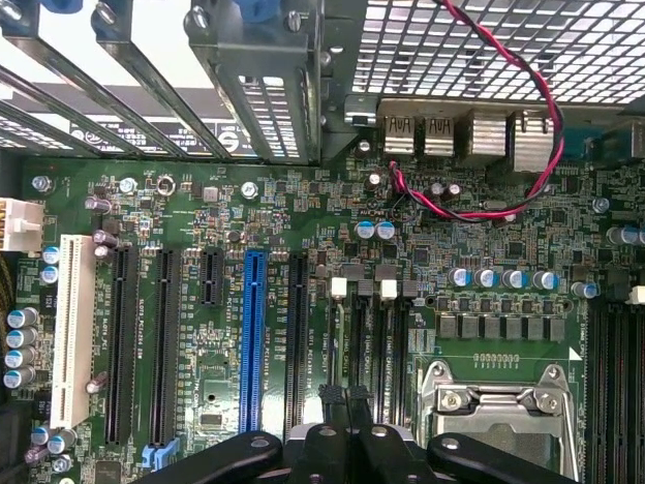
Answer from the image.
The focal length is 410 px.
[INFO] distance camera to the spot at pixel (239, 127): 148 millimeters
[INFO] distance camera to the spot at pixel (252, 369): 186 millimeters
[INFO] distance camera to the spot at pixel (320, 160): 198 millimeters
[INFO] distance camera to the spot at pixel (93, 310): 193 millimeters
[INFO] distance camera to the spot at pixel (203, 302): 188 millimeters
[INFO] distance camera to the spot at pixel (52, 373): 192 millimeters
[INFO] the spot at pixel (17, 353) ↔ the spot at pixel (252, 369) distance: 109 millimeters
[INFO] the spot at pixel (17, 353) depth value: 185 millimeters
